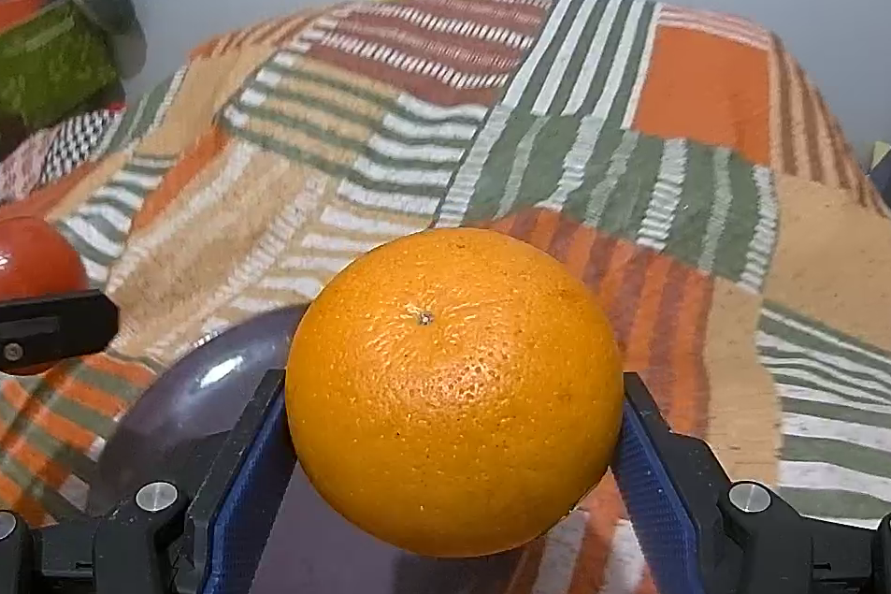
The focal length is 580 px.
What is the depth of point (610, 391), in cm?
9.1
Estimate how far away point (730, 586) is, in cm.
5.6
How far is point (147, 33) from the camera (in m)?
1.382
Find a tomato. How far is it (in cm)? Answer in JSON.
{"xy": [21, 257], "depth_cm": 13.0}
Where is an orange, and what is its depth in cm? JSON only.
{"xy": [456, 392], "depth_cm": 8.3}
